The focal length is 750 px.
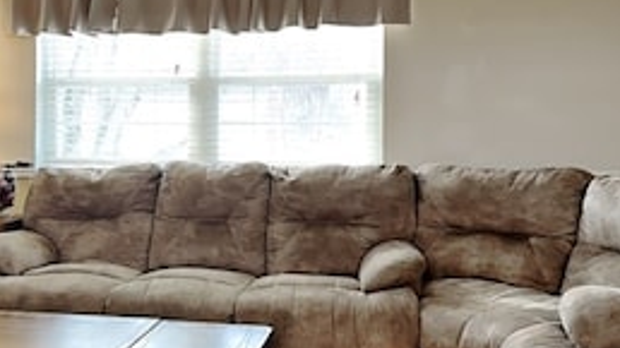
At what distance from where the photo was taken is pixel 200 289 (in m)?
3.34

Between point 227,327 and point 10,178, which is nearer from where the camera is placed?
point 227,327

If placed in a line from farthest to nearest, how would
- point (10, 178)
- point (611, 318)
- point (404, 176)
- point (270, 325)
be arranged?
point (10, 178) → point (404, 176) → point (270, 325) → point (611, 318)

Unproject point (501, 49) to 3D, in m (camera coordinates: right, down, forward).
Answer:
(1.06, -0.70, 4.21)

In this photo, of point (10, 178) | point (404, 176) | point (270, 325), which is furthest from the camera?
point (10, 178)

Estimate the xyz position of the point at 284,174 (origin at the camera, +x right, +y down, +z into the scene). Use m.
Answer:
(-0.14, 0.00, 3.94)

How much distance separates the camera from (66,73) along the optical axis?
15.0 feet

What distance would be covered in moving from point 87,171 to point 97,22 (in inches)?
35.0

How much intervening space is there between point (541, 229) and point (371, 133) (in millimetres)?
1186

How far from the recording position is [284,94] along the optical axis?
172 inches

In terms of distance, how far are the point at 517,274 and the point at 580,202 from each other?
17.6 inches

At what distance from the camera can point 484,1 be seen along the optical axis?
4201 mm

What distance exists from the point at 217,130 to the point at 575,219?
2046 millimetres

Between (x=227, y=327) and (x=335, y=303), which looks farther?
(x=335, y=303)

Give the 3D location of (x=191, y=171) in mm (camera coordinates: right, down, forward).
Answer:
(-643, -15, 3969)

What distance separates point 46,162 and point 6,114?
1.32 feet

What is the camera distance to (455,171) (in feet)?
12.4

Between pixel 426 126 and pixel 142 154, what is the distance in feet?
5.58

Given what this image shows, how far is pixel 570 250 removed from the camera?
348 cm

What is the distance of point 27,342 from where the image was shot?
2.45 metres

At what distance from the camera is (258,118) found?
439cm

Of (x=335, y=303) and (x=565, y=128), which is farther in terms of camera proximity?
(x=565, y=128)

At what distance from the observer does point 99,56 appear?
453 cm
